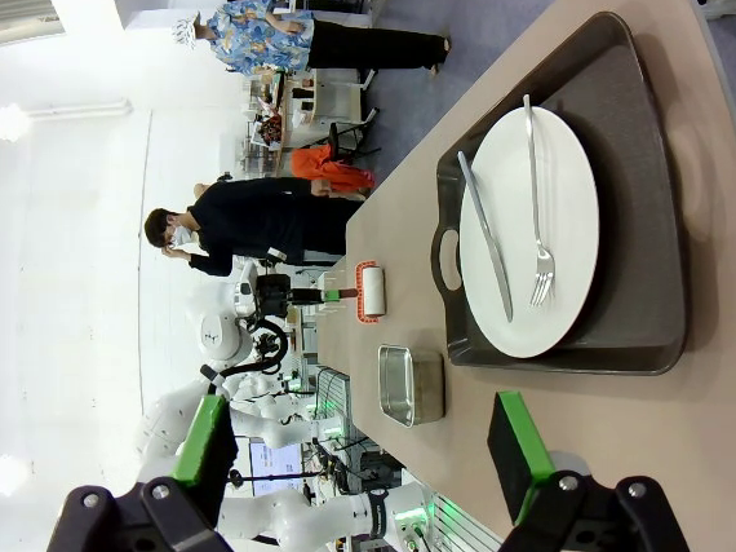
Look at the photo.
Question: Is point (607, 482) farther from the camera than point (52, 431), or is it the other way around?
Answer: point (52, 431)

Question: Out of point (548, 251) and point (7, 344), which is closer in?
Answer: point (548, 251)

Question: At what distance from the camera does point (4, 282) appear, in m?
Answer: 3.51 meters

Question: Point (102, 8) is how far from the camera, in m?
Answer: 2.75 meters

Question: Depth to point (133, 136), please. I need it in m.
Answer: 3.96 meters

Question: What is the direct line distance between point (4, 282) and point (102, 8), in m?
Answer: 2.65 meters

Question: Estimate the true distance between point (52, 431) and point (7, 344). I need it in m.
Answer: 0.95 meters

